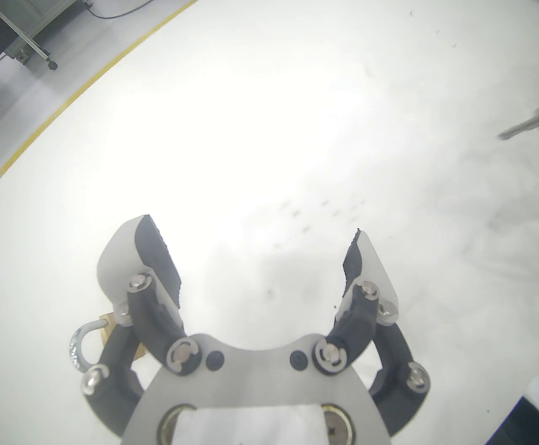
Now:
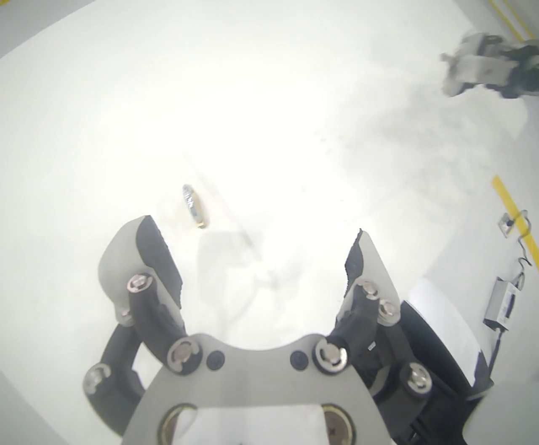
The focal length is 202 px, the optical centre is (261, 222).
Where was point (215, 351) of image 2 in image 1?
on the gripper
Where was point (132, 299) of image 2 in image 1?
on the gripper
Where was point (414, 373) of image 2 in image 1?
on the gripper
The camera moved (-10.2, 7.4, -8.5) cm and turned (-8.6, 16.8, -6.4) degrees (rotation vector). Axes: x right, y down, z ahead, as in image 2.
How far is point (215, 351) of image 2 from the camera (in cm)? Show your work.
Same point in image 1: it moves with the camera, so can't triangulate
Depth ≈ 6.4 cm
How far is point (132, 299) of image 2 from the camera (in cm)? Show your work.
Same point in image 1: it moves with the camera, so can't triangulate
Depth ≈ 7.5 cm
